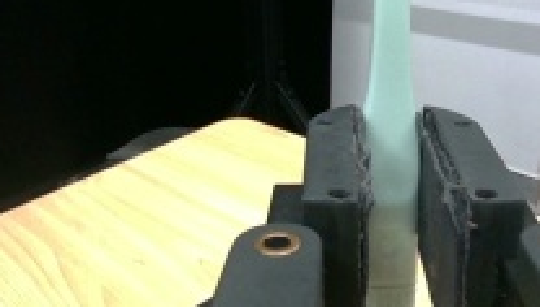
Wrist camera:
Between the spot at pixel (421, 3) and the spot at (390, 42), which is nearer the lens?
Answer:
The spot at (390, 42)
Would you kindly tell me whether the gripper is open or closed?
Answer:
The gripper is closed around something, with its jaws held apart by what is between them.
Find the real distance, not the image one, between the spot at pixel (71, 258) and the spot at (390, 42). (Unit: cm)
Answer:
Around 34.7 centimetres
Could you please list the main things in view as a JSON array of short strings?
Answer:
["black gripper jaws", "slender pale mint-green object", "light wooden table", "white panel", "dark background"]
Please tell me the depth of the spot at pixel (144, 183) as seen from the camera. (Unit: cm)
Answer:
Around 48.2 centimetres
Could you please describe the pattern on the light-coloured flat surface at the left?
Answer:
It has a streaky wood-grain pattern.
